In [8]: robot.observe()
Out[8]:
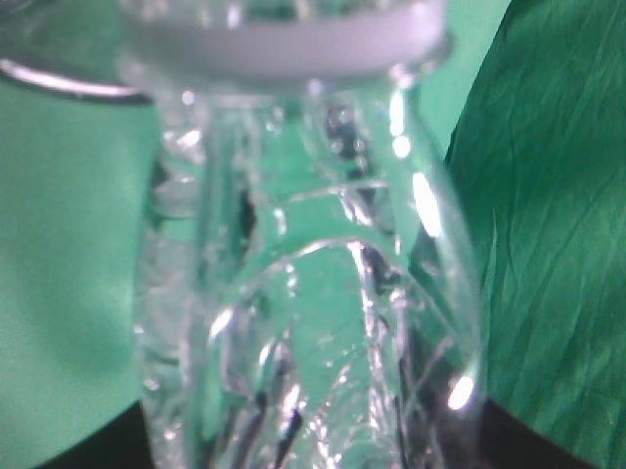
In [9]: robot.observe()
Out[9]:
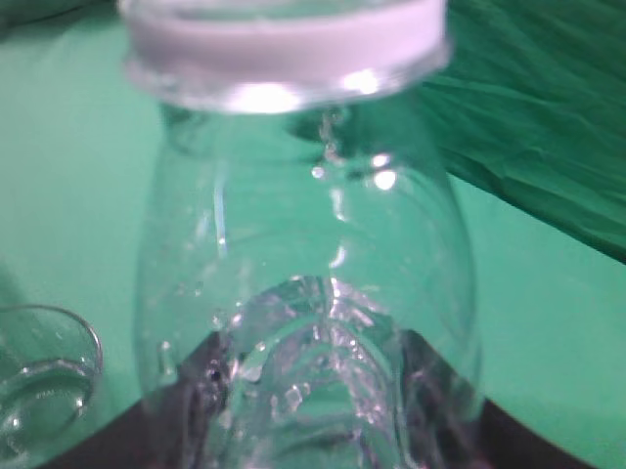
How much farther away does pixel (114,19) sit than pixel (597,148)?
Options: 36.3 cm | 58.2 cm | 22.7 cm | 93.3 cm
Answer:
22.7 cm
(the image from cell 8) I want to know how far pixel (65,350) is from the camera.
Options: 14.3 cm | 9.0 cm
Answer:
14.3 cm
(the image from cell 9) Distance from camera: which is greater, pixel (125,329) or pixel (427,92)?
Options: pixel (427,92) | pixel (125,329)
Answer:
pixel (427,92)
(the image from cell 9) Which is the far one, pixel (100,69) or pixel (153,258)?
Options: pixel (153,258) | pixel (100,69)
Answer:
pixel (100,69)
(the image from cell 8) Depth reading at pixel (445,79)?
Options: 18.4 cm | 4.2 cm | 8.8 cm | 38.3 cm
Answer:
38.3 cm
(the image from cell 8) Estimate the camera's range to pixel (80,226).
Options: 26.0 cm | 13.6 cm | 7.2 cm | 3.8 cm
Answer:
13.6 cm
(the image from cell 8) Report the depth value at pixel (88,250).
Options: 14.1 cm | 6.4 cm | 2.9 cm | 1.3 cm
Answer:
14.1 cm
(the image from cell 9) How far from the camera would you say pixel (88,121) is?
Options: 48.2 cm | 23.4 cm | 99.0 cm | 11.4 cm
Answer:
48.2 cm
